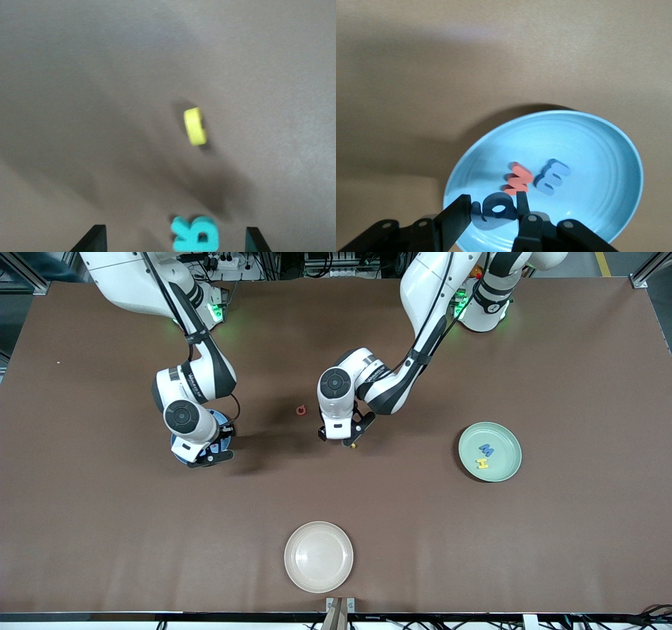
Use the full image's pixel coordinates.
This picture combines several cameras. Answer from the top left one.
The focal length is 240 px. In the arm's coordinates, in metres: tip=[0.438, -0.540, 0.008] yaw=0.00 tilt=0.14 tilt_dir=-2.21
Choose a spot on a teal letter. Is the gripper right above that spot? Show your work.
Teal letter: at (195, 235)
Going straight down, the gripper lands at: (178, 230)
Gap right in the image ≈ 0.012 m
Gap up in the image ≈ -0.004 m
Image right, in the arm's axes = (cos(yaw), sin(yaw)) = (cos(0.00), sin(0.00)) = (1.000, 0.000)
Image up, in the arm's axes = (-sin(yaw), cos(yaw)) = (0.000, 1.000)
Move = gap right * image right + gap up * image up = 0.012 * (1.000, 0.000) + (-0.004) * (0.000, 1.000) = (0.012, -0.004) m
New position = tip + move = (0.438, -0.540) + (0.012, -0.004) = (0.450, -0.544) m
Length of the move = sqrt(0.012^2 + (-0.004)^2) = 0.013 m
Lined up (within 0.02 m)? 0.013 < 0.02, so yes
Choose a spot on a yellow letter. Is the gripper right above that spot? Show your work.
Yellow letter: at (195, 126)
Going straight down, the gripper lands at: (178, 230)
Gap right in the image ≈ 0.014 m
Gap up in the image ≈ 0.078 m
Image right, in the arm's axes = (cos(yaw), sin(yaw)) = (cos(0.00), sin(0.00)) = (1.000, 0.000)
Image up, in the arm's axes = (-sin(yaw), cos(yaw)) = (0.000, 1.000)
Move = gap right * image right + gap up * image up = 0.014 * (1.000, 0.000) + 0.078 * (0.000, 1.000) = (0.014, 0.078) m
New position = tip + move = (0.438, -0.540) + (0.014, 0.078) = (0.452, -0.462) m
Length of the move = sqrt(0.014^2 + 0.078^2) = 0.079 m
Lined up (within 0.02 m)? 0.079 >= 0.02, so no
